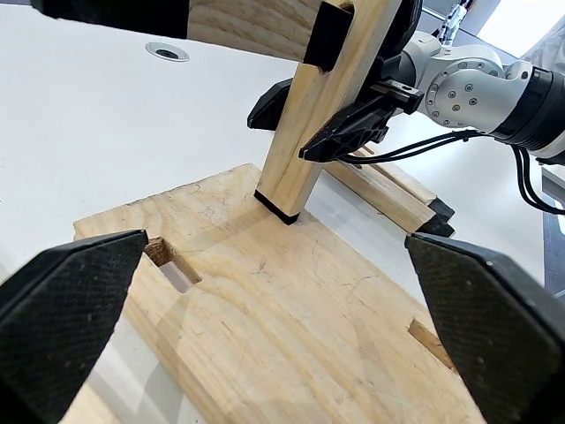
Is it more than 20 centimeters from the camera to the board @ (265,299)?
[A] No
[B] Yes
A
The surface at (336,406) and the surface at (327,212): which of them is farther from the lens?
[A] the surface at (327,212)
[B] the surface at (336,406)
A
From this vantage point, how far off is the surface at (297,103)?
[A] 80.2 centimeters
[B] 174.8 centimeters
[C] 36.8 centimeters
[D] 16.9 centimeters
D
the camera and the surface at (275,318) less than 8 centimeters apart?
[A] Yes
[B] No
B
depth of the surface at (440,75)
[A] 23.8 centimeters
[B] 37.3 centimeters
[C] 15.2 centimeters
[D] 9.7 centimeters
A
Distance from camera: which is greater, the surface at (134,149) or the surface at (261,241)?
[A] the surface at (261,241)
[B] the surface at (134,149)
B
